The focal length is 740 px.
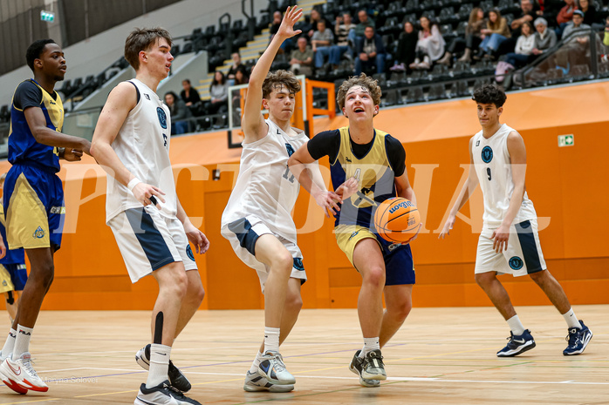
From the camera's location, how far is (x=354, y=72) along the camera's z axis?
1420cm

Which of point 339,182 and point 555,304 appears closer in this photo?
point 339,182

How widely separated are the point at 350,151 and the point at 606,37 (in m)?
7.62

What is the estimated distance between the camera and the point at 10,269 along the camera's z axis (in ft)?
26.6

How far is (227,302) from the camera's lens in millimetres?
13539

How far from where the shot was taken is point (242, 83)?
50.0ft

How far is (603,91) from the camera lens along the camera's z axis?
10680 millimetres

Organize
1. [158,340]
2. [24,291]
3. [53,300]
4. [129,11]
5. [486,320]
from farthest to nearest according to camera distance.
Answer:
[129,11]
[53,300]
[486,320]
[24,291]
[158,340]

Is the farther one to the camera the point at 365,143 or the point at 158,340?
the point at 365,143

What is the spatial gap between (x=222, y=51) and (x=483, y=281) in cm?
1403

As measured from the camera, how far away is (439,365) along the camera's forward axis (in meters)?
4.94

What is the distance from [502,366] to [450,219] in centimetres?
132

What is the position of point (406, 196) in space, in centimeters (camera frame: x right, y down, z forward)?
(61, -4, 449)

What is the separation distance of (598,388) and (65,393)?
279 cm

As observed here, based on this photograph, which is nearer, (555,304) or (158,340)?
(158,340)

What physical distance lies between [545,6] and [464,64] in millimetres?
1788

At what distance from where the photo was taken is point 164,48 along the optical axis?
3.86 metres

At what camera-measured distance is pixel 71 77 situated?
867 inches

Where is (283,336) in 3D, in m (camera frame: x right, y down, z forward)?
(-0.13, 0.81, 4.46)

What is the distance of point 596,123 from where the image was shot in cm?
1040

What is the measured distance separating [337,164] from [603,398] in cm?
195

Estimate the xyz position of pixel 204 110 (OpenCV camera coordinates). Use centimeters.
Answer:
(-209, -193, 1554)

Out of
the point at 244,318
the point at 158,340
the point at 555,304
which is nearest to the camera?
the point at 158,340
